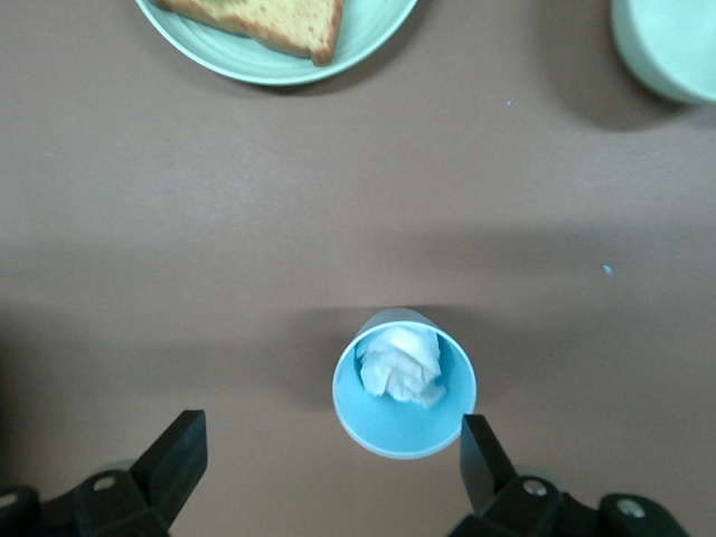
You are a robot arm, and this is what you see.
Tell me whether the jaws would still fall short of the blue cup at pixel (394, 430) once pushed 6 cm along their axis.
[a] Yes
[b] No
a
Give me the side offset to the blue cup at pixel (394, 430), measured from the fingertips.
[a] 3.0 cm to the right
[b] 3.0 cm to the left
a
